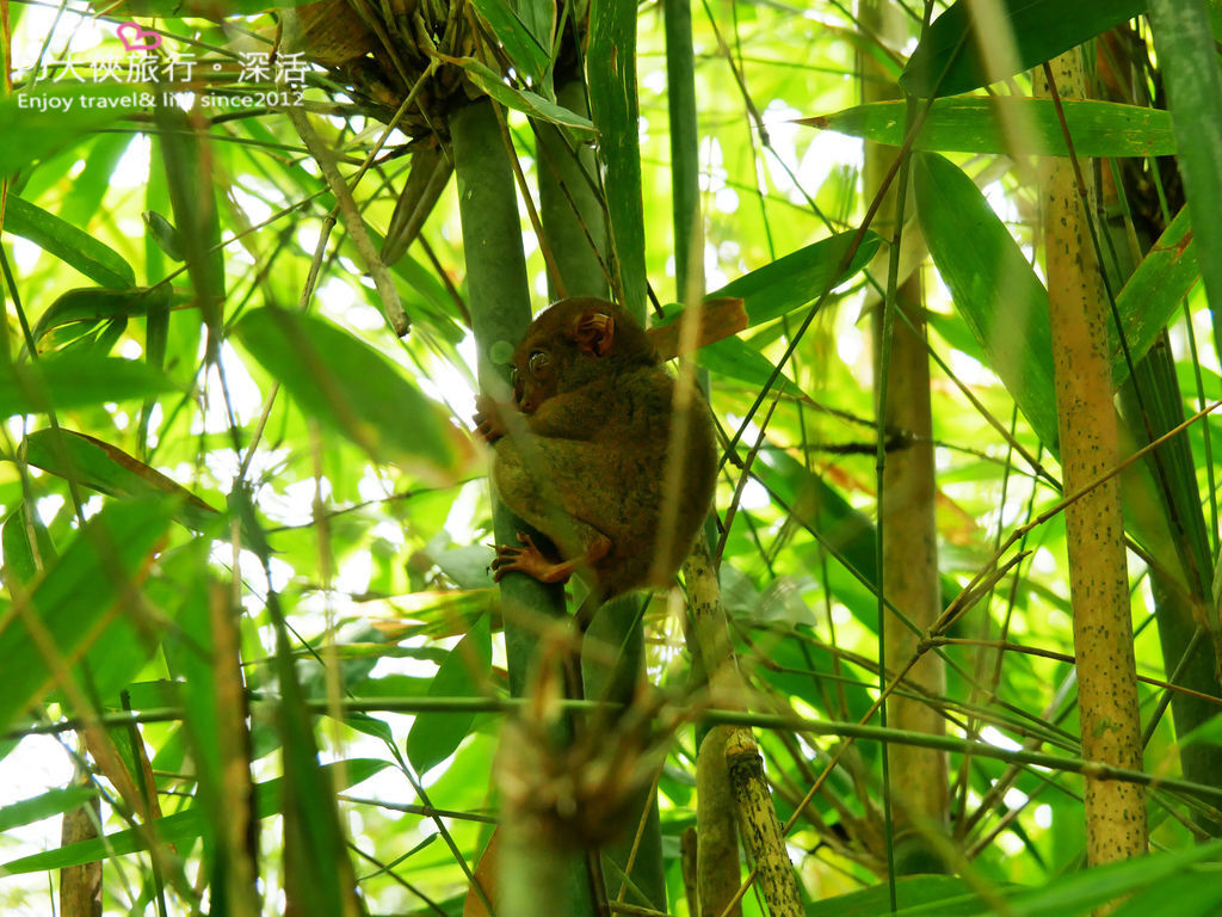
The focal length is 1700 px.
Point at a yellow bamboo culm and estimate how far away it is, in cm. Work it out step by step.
Location: (1098, 504)
Edge pixels: (1061, 57), (1122, 859)
Apparent span = sqrt((1122 - 1061)^2 + (859 - 57)^2) = 804 px
Real span ≈ 31.5 cm
Depth = focal length * real span / apparent span = 1700 * 31.5 / 804 = 66.6 cm
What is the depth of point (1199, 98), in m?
0.488
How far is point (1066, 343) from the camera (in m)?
0.679
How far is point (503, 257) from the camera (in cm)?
74.5
